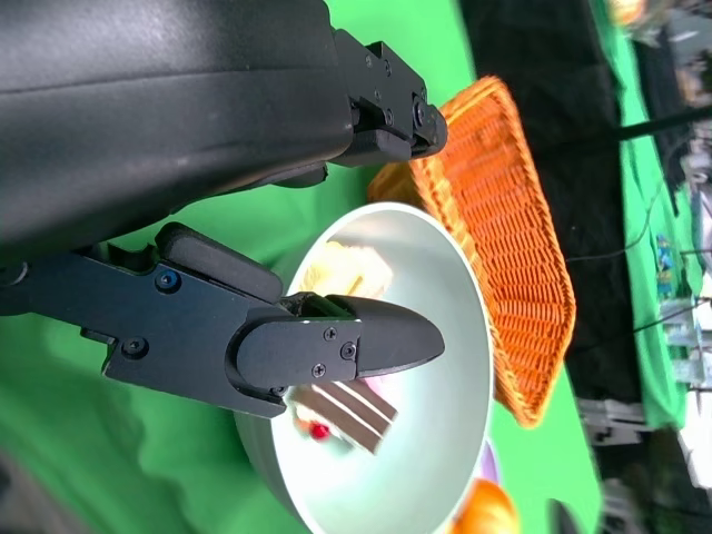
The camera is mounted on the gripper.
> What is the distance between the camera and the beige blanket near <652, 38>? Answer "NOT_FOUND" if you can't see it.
NOT_FOUND
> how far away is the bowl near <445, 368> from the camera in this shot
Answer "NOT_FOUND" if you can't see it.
34.6 cm
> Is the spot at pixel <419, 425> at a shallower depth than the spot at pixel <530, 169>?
Yes
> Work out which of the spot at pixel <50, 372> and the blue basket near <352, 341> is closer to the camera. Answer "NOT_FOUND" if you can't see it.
NOT_FOUND
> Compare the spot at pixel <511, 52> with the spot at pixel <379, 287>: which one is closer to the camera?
The spot at pixel <379, 287>
